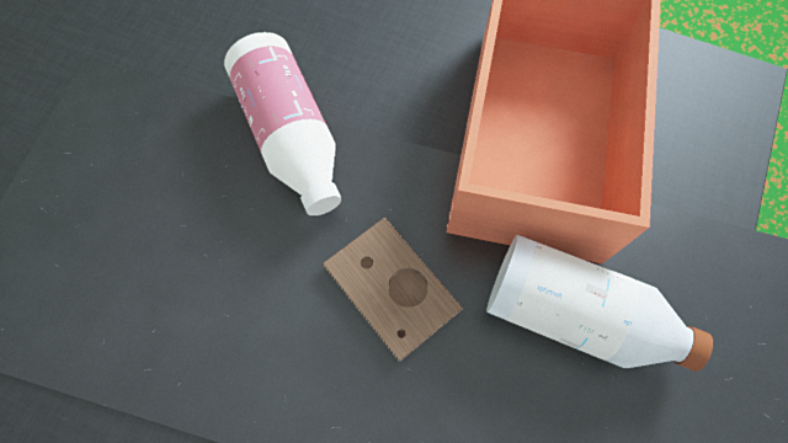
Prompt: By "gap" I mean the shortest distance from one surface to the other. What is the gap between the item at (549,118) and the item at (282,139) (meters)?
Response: 0.09m

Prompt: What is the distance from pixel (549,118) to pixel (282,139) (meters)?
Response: 0.24m

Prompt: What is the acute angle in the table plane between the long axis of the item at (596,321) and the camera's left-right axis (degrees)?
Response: 23°

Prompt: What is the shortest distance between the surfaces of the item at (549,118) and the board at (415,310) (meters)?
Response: 0.04m

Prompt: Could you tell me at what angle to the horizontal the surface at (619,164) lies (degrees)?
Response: 90°

